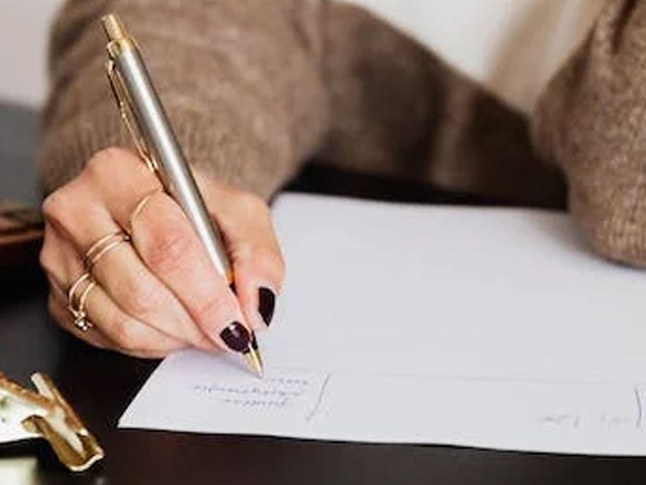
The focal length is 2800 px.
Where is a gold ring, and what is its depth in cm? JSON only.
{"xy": [80, 301], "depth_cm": 96.4}
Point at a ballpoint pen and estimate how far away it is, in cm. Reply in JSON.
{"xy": [163, 150], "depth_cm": 94.5}
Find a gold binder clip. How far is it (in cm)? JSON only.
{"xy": [15, 416], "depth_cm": 87.3}
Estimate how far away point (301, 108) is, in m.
1.211
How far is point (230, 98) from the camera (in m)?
1.119
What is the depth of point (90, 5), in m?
1.196
